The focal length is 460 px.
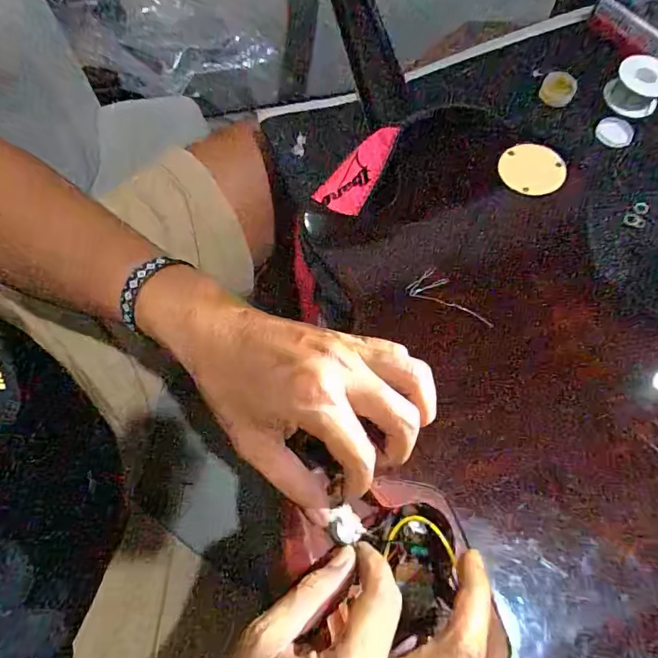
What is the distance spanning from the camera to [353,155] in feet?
1.329

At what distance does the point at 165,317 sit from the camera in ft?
0.868

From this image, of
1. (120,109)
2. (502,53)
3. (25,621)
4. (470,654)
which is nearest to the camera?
(470,654)

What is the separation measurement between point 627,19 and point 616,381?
0.374 m

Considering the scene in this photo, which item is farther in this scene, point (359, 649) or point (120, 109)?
point (120, 109)

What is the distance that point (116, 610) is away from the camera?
39.8 centimetres

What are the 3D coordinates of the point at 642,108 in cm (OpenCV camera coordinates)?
(31.8, -22.4, 47.0)

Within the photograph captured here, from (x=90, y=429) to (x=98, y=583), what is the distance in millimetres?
128

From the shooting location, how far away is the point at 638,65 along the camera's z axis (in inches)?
17.99

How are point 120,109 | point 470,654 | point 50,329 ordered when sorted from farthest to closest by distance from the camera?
1. point 120,109
2. point 50,329
3. point 470,654

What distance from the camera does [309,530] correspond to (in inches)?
10.66

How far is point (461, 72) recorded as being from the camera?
1.592 feet

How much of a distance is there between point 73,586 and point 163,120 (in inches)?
22.38

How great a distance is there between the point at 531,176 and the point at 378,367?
0.229 meters

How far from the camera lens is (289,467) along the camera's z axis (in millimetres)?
260

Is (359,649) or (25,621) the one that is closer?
(359,649)

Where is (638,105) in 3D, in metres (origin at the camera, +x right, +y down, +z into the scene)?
(0.314, -0.226, 0.471)

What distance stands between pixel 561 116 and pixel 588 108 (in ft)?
0.086

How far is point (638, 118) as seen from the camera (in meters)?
0.470

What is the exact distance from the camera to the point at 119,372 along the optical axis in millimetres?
465

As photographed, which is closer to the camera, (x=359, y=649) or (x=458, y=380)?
(x=359, y=649)

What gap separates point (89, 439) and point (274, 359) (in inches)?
10.69

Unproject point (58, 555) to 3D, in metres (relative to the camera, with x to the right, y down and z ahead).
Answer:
(-0.225, 0.188, 0.387)
